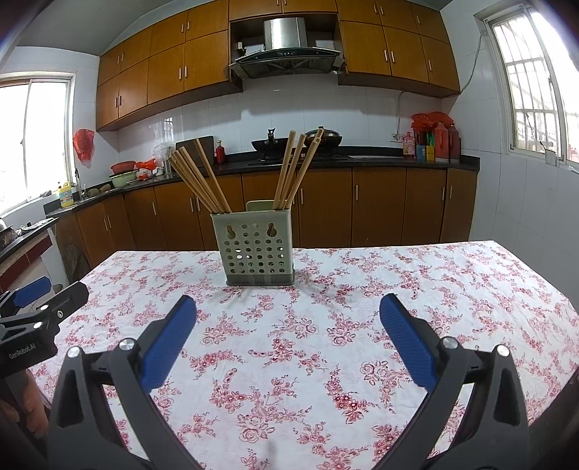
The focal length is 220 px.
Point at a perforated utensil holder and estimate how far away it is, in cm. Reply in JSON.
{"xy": [254, 239], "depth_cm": 36.4}
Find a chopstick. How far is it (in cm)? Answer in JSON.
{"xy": [290, 145], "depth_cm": 26.6}
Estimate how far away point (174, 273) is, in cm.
44.2
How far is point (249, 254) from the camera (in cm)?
37.8
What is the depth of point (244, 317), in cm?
32.0
